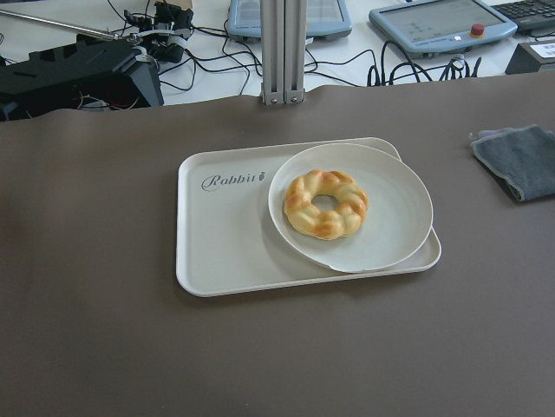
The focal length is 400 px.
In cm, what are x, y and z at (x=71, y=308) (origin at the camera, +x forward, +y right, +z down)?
(43.1, -22.1, 10.5)

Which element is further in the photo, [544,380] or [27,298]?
[27,298]

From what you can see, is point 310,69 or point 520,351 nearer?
point 520,351

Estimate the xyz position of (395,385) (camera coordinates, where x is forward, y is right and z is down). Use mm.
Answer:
(382, 111, 165)

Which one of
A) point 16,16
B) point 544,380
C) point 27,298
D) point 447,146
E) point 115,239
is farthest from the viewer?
point 16,16

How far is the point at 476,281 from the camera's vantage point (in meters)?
0.450

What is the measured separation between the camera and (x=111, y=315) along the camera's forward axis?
0.426 metres

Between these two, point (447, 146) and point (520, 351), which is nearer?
point (520, 351)

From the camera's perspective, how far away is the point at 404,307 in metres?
0.430

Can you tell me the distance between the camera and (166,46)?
876 mm

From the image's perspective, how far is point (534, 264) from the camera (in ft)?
1.519

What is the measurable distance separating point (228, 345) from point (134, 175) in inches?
10.92

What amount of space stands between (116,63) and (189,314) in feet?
1.547

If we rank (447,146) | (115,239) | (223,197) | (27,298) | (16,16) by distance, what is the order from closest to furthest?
(27,298)
(115,239)
(223,197)
(447,146)
(16,16)

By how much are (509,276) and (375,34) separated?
739 millimetres

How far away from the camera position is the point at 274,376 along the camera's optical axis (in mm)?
387

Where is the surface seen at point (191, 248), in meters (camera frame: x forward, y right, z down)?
(0.478, -0.103, 0.044)

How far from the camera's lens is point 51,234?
1.614 ft

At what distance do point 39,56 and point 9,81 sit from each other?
0.286ft

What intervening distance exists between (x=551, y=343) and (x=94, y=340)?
0.464 metres

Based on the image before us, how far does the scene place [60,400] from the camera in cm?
37.3

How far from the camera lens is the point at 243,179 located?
0.548 metres

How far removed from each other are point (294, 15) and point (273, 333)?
16.21 inches
